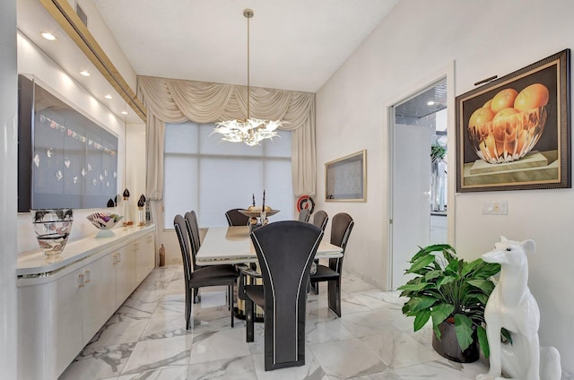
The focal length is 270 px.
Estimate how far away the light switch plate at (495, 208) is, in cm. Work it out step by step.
Endpoints: (482, 208), (508, 208)
Physical size ≈ 18.9 cm
Apparent size = 508 - 482 = 26 px
Distance = focal length × physical size / apparent size = 270 × 18.9 / 26 = 196.3 cm
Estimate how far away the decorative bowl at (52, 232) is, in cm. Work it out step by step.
Endpoints: (51, 209), (51, 255)
Physical size ≈ 28.4 cm
Apparent size = 255 - 209 = 46 px
Distance = focal length × physical size / apparent size = 270 × 28.4 / 46 = 166.7 cm
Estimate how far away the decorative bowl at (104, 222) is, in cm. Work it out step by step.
Endpoints: (86, 217), (122, 217)
Physical size ≈ 35.5 cm
Apparent size = 122 - 86 = 36 px
Distance = focal length × physical size / apparent size = 270 × 35.5 / 36 = 266.2 cm
